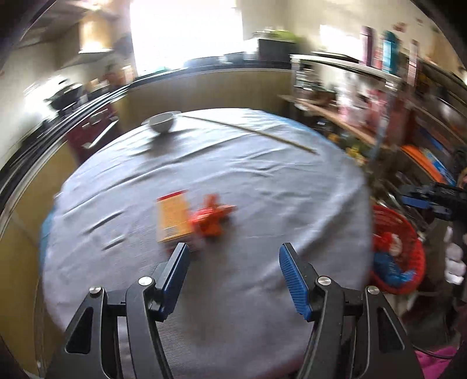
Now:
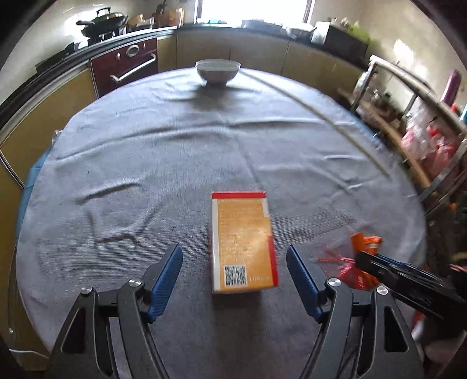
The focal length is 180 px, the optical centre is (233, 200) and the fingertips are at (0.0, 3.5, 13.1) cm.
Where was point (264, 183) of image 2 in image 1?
[199, 189]
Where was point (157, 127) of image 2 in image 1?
[128, 176]
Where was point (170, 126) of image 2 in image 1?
[136, 173]
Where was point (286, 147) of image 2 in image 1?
[215, 162]
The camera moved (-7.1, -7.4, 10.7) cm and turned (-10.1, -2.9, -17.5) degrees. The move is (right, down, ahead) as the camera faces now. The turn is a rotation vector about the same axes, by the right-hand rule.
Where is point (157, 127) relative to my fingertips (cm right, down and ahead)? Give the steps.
In image 1: (128, 176)
Lens distortion: too large to triangulate
Estimated depth ≈ 27.4 cm
Right of the camera ≈ -13.2 cm
Down from the camera ≈ -12.7 cm
From the fingertips = (right, down, depth) - fingertips = (-13.2, -12.7, 27.4) - (0.0, 3.5, 13.1) = (-13.2, -16.2, 14.3) cm
If I closed now, would that point be between the fingertips? no
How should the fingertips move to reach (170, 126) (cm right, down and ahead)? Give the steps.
In image 1: (136, 173)
Lens distortion: too large to triangulate
Estimated depth ≈ 27.6 cm
Right of the camera ≈ -10.7 cm
Down from the camera ≈ -12.6 cm
From the fingertips = (right, down, depth) - fingertips = (-10.7, -12.6, 27.6) - (0.0, 3.5, 13.1) = (-10.7, -16.1, 14.5) cm
If I closed now, would that point be between the fingertips? no
